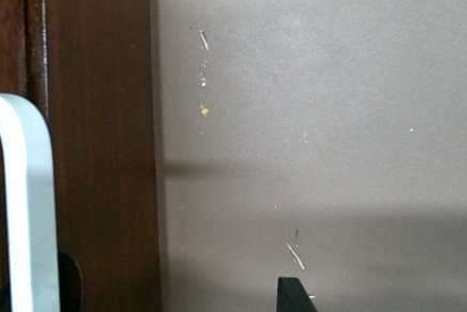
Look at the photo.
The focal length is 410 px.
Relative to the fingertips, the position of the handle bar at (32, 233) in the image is higher.
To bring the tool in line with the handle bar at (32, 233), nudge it left.
